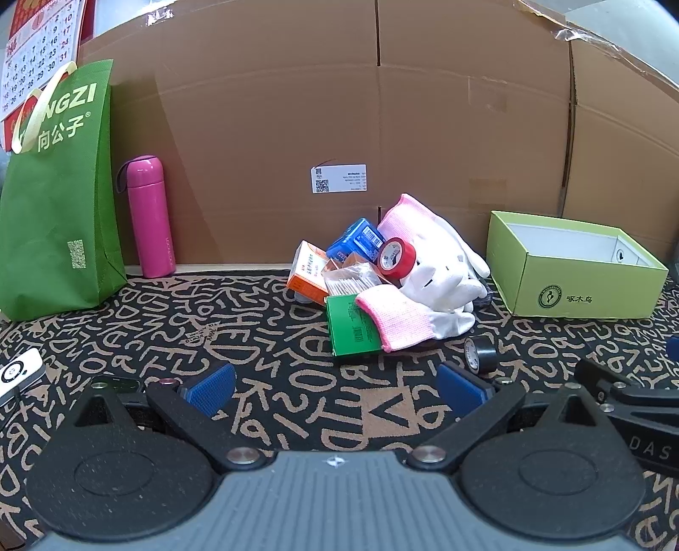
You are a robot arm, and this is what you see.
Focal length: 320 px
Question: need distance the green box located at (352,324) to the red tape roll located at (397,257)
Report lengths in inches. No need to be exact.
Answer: 5 in

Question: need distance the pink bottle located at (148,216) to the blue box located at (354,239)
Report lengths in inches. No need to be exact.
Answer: 13 in

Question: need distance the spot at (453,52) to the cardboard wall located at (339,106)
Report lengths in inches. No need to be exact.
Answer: 8 in

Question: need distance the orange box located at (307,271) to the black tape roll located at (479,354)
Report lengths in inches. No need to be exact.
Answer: 9 in

